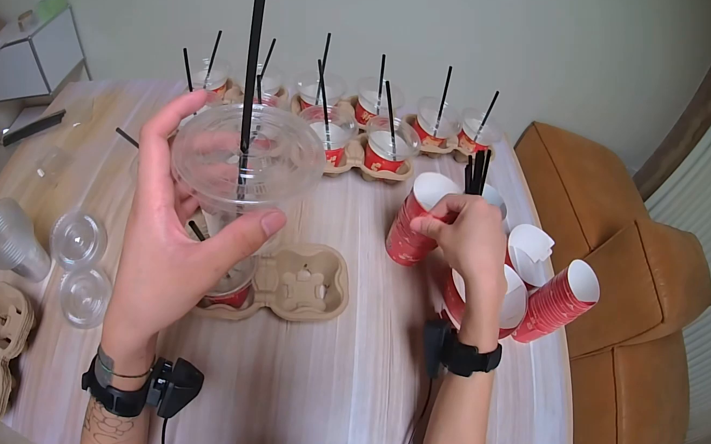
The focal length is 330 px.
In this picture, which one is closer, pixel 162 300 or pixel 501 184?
pixel 162 300

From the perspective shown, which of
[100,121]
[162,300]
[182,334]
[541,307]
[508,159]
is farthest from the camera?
[508,159]

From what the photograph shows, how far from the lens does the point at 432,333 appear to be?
1.244 feet

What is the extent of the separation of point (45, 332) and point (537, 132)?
214.9 cm

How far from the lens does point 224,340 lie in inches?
15.56

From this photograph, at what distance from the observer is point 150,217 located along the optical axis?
0.166 metres

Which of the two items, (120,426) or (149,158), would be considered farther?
(120,426)

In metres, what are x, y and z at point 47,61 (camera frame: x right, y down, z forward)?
(-1.465, -0.804, 0.945)

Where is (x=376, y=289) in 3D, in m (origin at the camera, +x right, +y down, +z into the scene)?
(0.033, 0.100, 0.487)

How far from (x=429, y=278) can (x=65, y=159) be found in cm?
72.7

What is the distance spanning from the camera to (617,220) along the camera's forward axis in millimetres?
1168

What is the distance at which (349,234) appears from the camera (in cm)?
52.5

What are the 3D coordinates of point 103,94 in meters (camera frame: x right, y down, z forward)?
(-0.599, -0.316, 0.593)

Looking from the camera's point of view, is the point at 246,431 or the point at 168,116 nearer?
the point at 168,116

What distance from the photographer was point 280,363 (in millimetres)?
396

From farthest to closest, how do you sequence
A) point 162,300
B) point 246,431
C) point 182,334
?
point 182,334, point 246,431, point 162,300

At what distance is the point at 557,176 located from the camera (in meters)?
1.508

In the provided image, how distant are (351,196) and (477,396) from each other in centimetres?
37.8

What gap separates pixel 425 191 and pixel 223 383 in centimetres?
35.7

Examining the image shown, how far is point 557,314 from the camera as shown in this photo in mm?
402

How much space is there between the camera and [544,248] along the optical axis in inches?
22.27

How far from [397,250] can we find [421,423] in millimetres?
252

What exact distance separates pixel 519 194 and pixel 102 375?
0.775 metres
